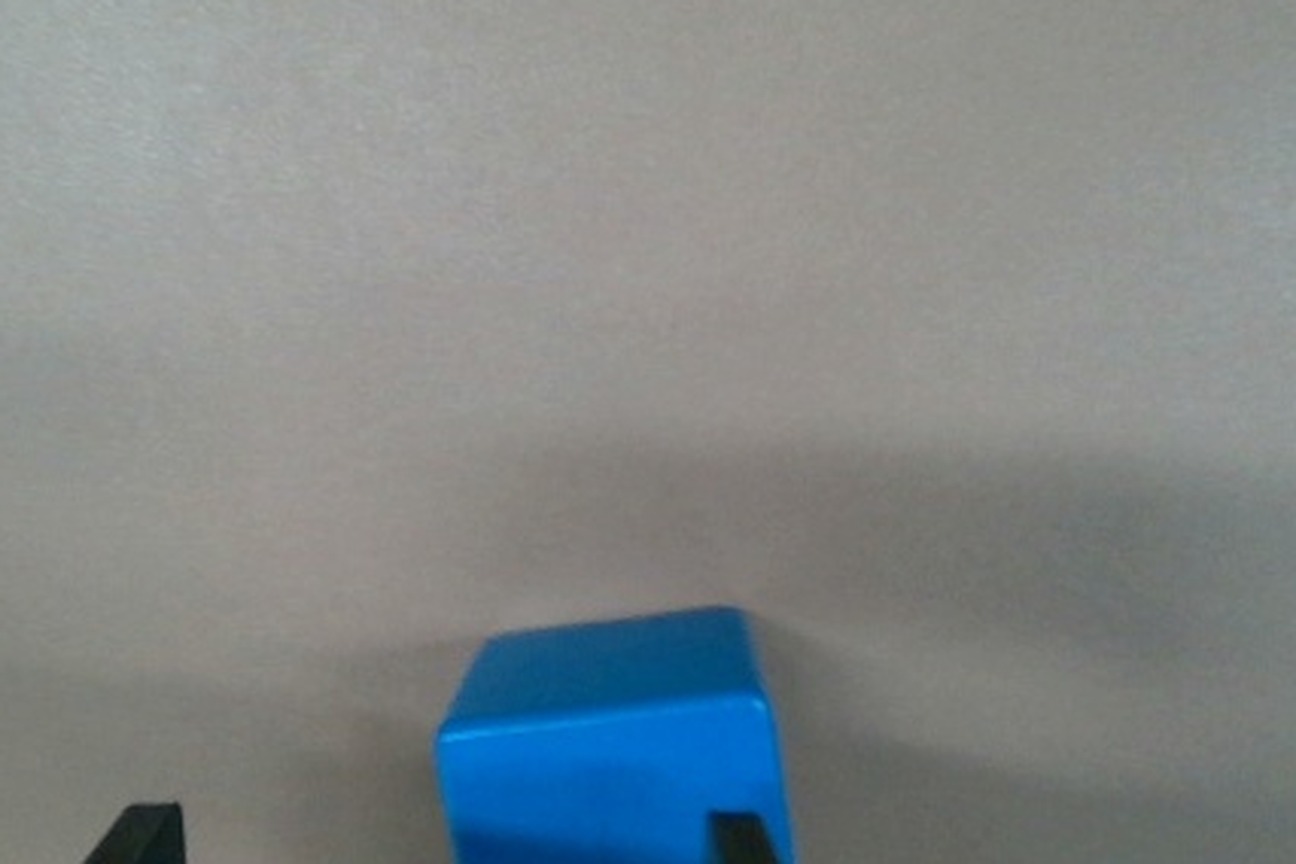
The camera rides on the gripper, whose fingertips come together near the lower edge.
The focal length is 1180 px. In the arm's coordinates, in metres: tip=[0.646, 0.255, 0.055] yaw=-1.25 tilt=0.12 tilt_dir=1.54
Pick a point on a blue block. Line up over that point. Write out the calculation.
Blue block: pixel (594, 740)
Spot straight below the gripper: (460, 844)
Offset right in the picture ~ 0.020 m
Offset up in the picture ~ 0.016 m
Picture right, in the arm's axes = (cos(yaw), sin(yaw)) = (cos(-1.25), sin(-1.25)) = (0.315, -0.949)
Picture up, in the arm's axes = (-sin(yaw), cos(yaw)) = (0.949, 0.315)
Move = offset right * picture right + offset up * picture up = 0.020 * (0.315, -0.949) + 0.016 * (0.949, 0.315) = (0.021, -0.014) m
Goal = tip + move = (0.646, 0.255) + (0.021, -0.014) = (0.667, 0.241) m
Length of the move = sqrt(0.021**2 + (-0.014)**2) = 0.025 m
Lined up before moving (within 0.02 m)? 0.025 >= 0.02, so no
